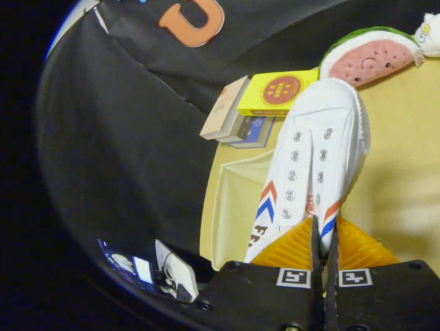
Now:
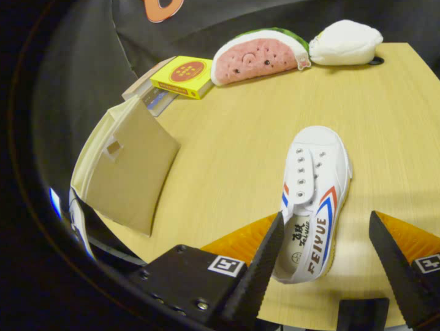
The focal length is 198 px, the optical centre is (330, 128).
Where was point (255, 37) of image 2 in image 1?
[365, 40]
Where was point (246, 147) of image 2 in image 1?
[430, 153]
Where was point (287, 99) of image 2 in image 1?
[432, 99]
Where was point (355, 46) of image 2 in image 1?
out of view
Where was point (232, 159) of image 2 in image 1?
[424, 168]
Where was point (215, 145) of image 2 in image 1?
[391, 160]
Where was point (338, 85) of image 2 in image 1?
out of view
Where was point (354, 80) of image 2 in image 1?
out of view
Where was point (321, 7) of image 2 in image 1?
out of view
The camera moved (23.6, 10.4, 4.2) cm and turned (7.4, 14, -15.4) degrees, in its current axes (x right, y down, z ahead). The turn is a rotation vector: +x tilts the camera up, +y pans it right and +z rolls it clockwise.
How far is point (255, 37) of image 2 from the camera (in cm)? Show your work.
In image 1: (365, 40)
Lens distortion: too large to triangulate
Estimated depth ≈ 45.3 cm
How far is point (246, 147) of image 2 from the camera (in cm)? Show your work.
In image 1: (430, 153)
Lens distortion: too large to triangulate
Estimated depth ≈ 33.9 cm
